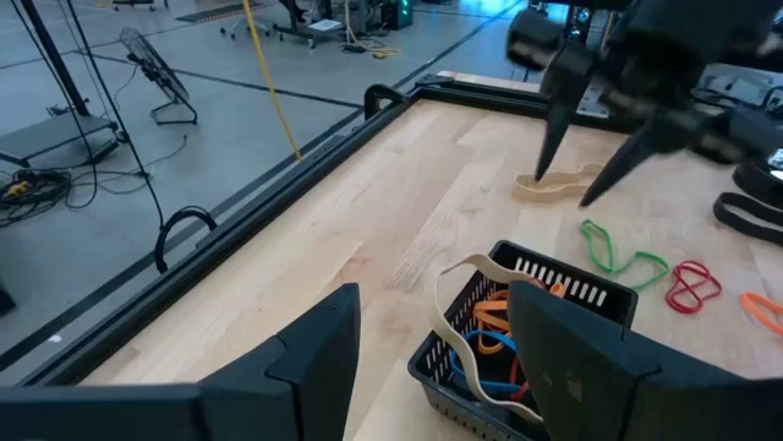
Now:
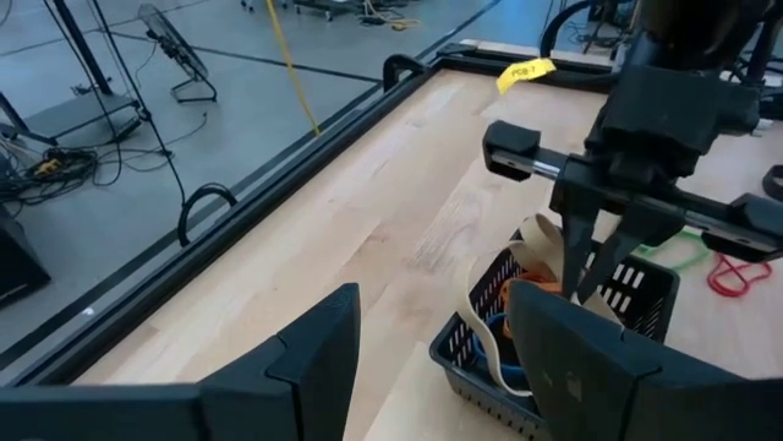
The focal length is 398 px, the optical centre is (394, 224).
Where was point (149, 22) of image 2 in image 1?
[131, 45]
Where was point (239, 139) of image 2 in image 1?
[219, 161]
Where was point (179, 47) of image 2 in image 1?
[160, 70]
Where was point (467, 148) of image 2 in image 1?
[445, 175]
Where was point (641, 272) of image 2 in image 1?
[604, 291]
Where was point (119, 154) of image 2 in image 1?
[94, 176]
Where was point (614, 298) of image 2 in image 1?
hidden
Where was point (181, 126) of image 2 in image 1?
[160, 148]
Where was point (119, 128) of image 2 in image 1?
[95, 149]
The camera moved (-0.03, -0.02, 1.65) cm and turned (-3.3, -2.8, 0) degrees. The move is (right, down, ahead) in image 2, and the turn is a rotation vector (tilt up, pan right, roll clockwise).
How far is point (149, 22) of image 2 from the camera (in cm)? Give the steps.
Same point in image 1: (131, 45)
Lens distortion: small
Without the rotation = (131, 45) rotated by (3.3, 2.8, 0) degrees = (151, 23)
Parallax in x = 151 - 149 = 2 px, too small to triangulate
Depth ≈ 248.2 cm
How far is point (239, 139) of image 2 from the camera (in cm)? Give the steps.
Same point in image 1: (219, 161)
Lens distortion: small
Without the rotation = (219, 161) rotated by (3.3, 2.8, 0) degrees = (240, 139)
Parallax in x = 240 - 239 = 1 px, too small to triangulate
Depth ≈ 225.2 cm
